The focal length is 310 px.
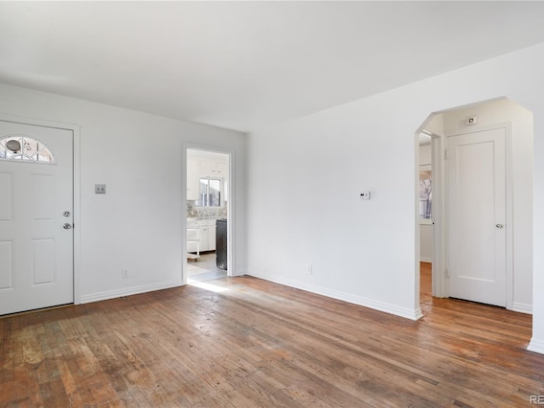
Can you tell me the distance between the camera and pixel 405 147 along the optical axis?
3.27m

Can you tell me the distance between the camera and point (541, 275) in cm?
241

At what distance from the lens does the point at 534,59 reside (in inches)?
95.6

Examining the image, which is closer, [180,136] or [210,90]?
[210,90]

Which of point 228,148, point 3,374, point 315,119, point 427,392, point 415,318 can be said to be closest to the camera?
point 427,392

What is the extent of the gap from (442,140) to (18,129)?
4.97 m

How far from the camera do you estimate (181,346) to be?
2.71 m

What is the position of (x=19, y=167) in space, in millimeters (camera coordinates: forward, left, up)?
(3561, 2759, 405)

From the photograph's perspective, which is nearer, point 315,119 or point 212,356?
point 212,356

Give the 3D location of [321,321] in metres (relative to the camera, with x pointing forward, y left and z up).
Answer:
(3.23, -0.52, -1.22)

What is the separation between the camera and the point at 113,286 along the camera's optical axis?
4145mm

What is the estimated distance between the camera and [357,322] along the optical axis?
3165mm

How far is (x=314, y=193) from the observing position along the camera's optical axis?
4318 mm

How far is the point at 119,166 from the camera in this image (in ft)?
13.8

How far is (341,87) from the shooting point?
3362 mm

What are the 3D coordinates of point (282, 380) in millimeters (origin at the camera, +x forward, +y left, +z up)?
(2142, -72, -1208)

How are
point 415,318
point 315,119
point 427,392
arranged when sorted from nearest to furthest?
point 427,392 → point 415,318 → point 315,119

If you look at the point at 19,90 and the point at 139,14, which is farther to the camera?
the point at 19,90

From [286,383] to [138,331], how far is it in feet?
5.45

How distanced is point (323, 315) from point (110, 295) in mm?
2719

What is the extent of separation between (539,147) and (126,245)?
4571 millimetres

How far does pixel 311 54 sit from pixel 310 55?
0.02 meters

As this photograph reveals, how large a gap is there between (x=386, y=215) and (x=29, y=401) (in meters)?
3.30
